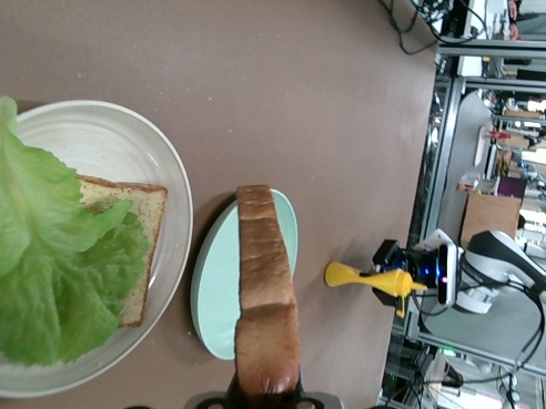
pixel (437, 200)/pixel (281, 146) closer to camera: pixel (281, 146)
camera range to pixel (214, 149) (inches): 17.3
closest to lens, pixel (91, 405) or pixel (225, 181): pixel (91, 405)
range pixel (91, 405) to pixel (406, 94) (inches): 37.3
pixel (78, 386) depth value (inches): 13.6
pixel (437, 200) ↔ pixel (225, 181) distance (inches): 68.0
